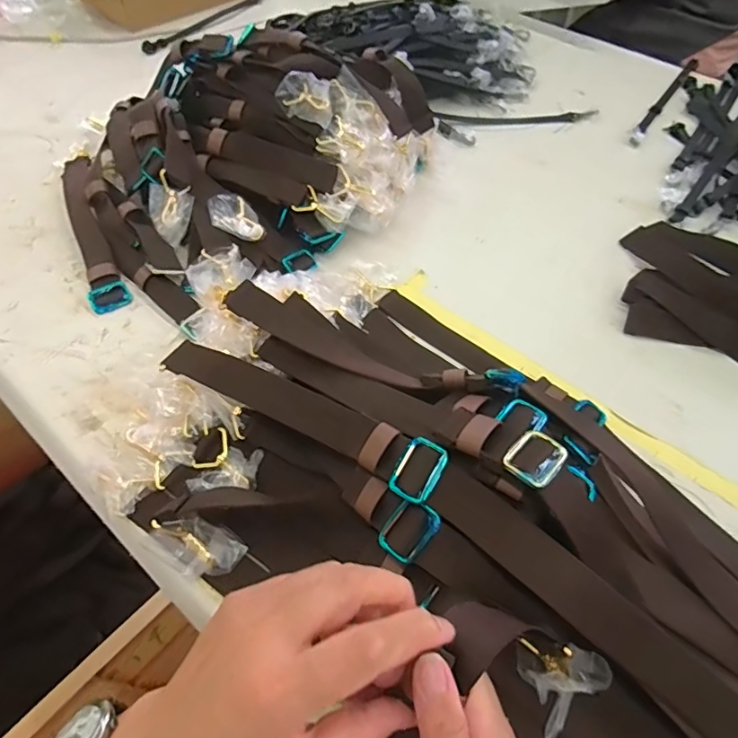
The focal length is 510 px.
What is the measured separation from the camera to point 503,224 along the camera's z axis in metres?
0.74

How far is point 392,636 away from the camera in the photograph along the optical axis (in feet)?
0.79

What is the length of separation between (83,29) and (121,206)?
0.72 metres

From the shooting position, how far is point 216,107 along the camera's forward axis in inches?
27.83

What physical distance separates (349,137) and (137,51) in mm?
670

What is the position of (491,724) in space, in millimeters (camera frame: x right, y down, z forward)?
(60, 175, 251)

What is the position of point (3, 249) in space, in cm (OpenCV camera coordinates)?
(-48.0, -15.7, 67.0)

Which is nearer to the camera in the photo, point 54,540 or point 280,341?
point 280,341

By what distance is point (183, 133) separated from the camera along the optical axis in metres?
0.68

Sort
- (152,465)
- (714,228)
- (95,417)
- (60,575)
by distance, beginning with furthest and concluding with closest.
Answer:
(60,575) > (714,228) > (95,417) > (152,465)

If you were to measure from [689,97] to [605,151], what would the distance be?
0.26m

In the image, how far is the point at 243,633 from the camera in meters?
0.25

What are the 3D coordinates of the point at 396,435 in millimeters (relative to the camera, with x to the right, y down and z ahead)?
(21, 51, 391)

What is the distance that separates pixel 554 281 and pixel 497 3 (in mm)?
874

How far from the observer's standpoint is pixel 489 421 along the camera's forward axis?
36.4 centimetres

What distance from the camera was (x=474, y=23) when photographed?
37.67 inches

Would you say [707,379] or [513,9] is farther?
[513,9]

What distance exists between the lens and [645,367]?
0.58 meters

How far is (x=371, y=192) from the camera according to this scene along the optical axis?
26.06 inches

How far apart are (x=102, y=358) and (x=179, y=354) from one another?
0.14 m

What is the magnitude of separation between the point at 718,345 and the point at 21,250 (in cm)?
87.9

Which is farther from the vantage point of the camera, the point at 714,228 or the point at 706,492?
the point at 714,228

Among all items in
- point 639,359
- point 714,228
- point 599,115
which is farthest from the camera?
point 599,115
